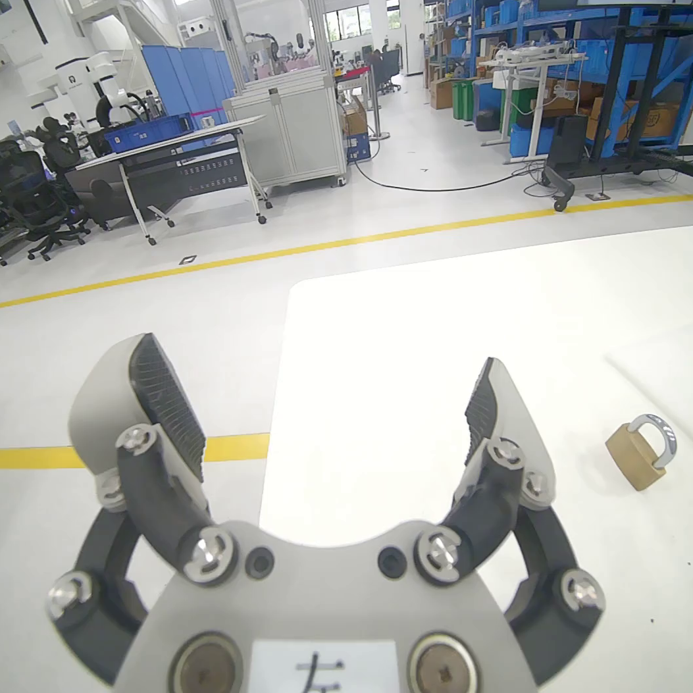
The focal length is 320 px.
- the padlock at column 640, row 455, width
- 5.1 cm wide.
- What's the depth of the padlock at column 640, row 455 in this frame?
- Close to 23.4 cm.
